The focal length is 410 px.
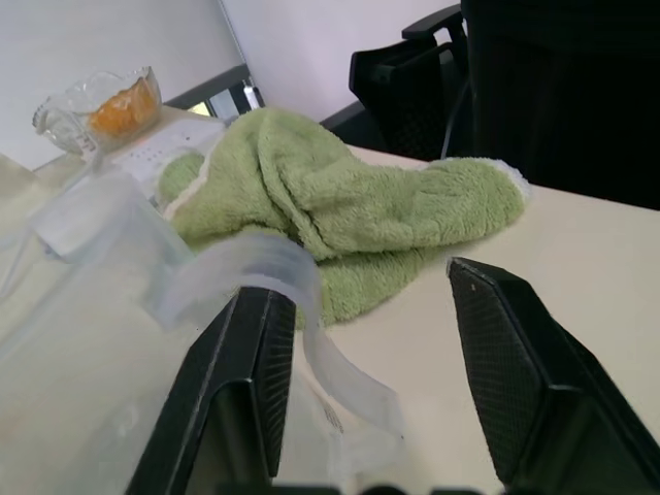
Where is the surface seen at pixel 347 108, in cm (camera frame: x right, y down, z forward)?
(4.2, -28.7, 82.9)

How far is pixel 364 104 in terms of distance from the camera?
800mm

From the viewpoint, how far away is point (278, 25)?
31.63 inches

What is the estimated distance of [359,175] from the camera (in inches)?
7.14

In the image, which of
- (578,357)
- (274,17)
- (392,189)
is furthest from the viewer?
(274,17)

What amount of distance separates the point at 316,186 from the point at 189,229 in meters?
0.075

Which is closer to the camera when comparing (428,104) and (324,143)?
(324,143)

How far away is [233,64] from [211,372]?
3.039 ft

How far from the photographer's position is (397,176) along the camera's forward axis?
188 millimetres

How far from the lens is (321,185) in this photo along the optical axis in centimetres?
18.6

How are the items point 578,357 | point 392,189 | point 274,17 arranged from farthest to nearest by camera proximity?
1. point 274,17
2. point 392,189
3. point 578,357

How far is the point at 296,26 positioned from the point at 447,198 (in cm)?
73.2

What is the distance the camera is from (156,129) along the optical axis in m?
0.503

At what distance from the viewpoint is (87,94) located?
1.669 ft

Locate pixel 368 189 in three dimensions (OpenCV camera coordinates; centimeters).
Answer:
(1.9, -2.6, 18.1)

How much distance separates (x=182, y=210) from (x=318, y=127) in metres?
0.096

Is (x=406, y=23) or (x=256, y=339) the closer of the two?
(x=256, y=339)

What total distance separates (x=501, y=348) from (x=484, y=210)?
14.3cm

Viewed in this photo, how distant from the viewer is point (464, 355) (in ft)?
0.302

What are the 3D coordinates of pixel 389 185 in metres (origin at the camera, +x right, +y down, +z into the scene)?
(0.029, -0.029, 0.185)

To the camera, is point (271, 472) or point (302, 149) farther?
point (302, 149)

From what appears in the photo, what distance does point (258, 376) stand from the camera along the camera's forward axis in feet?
0.207
